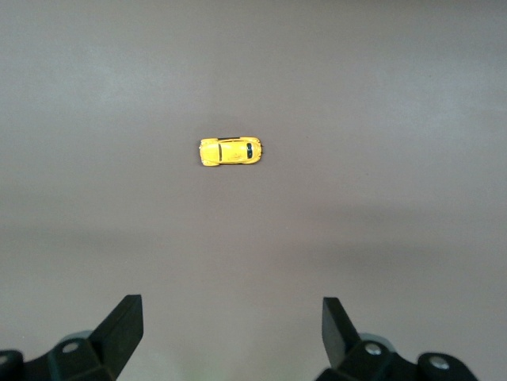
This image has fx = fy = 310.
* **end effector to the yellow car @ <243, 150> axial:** 366 mm
